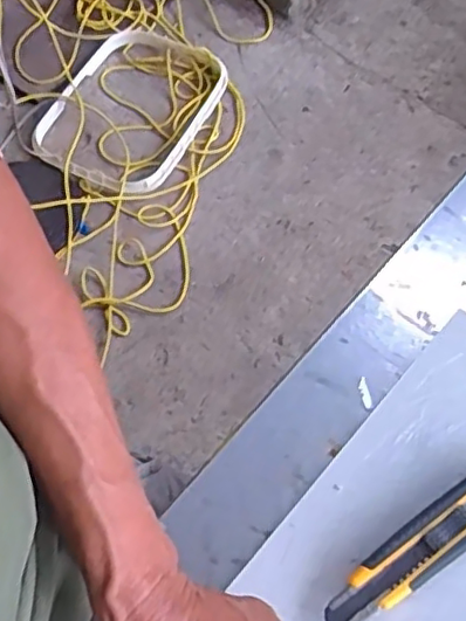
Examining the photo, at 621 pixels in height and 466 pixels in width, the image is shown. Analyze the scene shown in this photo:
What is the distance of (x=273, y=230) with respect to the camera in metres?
1.48

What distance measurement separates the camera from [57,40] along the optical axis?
5.353 feet

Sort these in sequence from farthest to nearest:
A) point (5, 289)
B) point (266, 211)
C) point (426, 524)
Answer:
point (266, 211), point (426, 524), point (5, 289)

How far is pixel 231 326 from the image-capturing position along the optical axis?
53.94 inches

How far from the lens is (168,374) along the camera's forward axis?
4.366 ft

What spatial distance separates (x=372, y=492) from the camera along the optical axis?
448mm

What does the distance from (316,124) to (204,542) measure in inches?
52.37

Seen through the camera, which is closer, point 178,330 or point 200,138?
point 178,330

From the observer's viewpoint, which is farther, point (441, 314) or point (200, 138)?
point (200, 138)

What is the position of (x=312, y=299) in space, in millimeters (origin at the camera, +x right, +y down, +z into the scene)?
(156, -22, 1385)

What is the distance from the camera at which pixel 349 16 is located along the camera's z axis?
1785 millimetres

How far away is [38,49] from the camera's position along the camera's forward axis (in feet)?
5.33

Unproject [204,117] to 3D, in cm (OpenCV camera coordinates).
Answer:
(-6.6, -44.4, 158.7)

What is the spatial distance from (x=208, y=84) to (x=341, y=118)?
0.32 meters

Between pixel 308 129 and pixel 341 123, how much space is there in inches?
3.21

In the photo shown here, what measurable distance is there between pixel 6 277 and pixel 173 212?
117.6 cm

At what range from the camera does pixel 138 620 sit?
0.33 m

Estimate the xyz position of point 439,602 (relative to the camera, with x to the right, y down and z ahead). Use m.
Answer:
(0.123, 0.174, 0.421)

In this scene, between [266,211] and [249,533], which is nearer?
[249,533]

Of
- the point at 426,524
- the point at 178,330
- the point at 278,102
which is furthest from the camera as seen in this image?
the point at 278,102

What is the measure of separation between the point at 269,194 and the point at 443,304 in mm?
1037

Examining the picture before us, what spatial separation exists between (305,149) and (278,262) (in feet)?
1.03

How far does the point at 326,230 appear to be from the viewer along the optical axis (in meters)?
1.47
